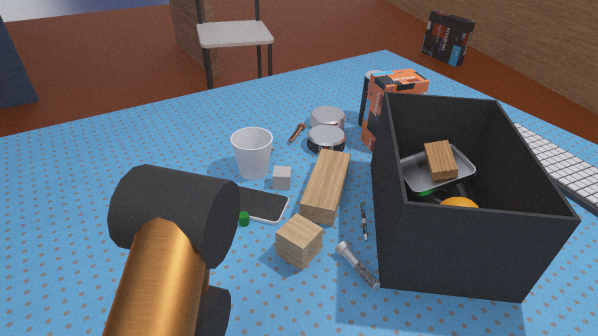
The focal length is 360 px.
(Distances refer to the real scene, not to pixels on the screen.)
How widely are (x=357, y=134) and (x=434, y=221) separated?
448mm

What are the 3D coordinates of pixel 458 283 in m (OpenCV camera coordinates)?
(0.223, 0.160, 0.502)

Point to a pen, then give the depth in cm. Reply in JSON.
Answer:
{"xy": [364, 221], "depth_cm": 62.5}

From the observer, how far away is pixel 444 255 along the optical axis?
1.546 ft

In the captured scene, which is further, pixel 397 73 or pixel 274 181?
pixel 397 73

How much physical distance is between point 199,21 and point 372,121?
1.975 meters

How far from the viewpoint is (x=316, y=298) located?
512mm

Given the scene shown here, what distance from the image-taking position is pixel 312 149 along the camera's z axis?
0.785m

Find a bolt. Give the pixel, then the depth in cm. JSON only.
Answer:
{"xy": [356, 264], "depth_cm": 53.8}

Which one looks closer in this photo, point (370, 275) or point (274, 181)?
point (370, 275)

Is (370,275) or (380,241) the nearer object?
(370,275)

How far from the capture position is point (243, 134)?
2.343 ft

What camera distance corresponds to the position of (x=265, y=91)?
1.024 metres

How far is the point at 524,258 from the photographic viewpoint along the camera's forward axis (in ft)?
1.502

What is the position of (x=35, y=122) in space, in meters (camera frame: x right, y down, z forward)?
(-1.623, -0.281, 2.215)

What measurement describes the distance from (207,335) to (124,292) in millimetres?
94

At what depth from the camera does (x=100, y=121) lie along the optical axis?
0.871 metres

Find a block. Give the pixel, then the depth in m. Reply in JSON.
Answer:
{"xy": [281, 178], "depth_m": 0.675}

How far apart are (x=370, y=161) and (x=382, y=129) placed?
13.9 centimetres

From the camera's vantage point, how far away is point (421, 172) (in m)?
0.651
